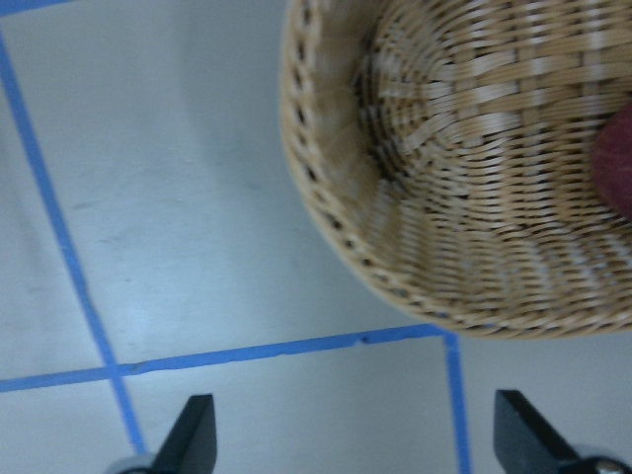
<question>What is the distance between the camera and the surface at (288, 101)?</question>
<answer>20.2 cm</answer>
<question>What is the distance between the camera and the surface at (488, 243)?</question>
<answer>27.1 cm</answer>
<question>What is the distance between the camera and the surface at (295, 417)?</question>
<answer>33.0 cm</answer>
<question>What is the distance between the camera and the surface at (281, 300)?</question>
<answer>30.2 cm</answer>
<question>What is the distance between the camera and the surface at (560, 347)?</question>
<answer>30.6 cm</answer>
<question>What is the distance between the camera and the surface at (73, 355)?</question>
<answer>32.0 cm</answer>
